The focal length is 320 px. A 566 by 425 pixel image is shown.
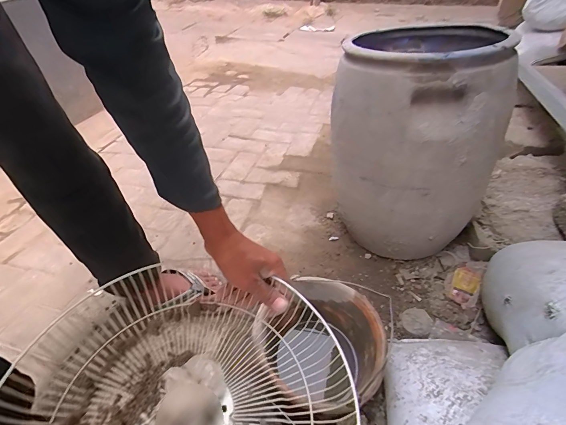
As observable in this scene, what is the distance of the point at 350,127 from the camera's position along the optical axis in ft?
2.196

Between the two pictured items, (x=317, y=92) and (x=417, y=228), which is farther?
(x=317, y=92)

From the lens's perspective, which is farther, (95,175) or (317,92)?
(317,92)

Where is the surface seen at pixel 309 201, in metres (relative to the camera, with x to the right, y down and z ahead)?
(0.090, -0.036, 1.063)

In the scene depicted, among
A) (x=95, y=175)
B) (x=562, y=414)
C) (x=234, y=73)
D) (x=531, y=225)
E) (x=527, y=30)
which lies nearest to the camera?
(x=562, y=414)

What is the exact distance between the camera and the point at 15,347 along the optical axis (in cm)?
73.8

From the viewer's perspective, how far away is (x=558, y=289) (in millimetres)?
476

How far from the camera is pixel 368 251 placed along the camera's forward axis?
34.20 inches

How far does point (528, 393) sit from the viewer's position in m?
0.374

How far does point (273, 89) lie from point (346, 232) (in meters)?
1.257

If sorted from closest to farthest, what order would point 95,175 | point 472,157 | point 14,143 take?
point 14,143 → point 95,175 → point 472,157

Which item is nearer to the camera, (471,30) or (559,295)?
(559,295)

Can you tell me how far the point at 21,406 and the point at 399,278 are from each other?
79.8 centimetres

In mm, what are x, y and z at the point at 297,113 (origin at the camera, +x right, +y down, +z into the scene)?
(76, -513, 1635)

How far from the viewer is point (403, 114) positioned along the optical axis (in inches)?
23.44

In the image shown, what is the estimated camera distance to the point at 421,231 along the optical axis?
0.720 metres

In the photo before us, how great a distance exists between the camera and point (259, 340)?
0.414 meters

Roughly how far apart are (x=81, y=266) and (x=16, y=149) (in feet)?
1.759

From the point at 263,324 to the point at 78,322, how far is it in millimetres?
642

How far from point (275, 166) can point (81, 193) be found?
81.1 cm

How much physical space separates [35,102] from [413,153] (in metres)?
0.623

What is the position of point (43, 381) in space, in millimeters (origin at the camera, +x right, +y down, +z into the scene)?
(-530, 373, 700)

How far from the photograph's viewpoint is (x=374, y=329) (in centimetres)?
56.9
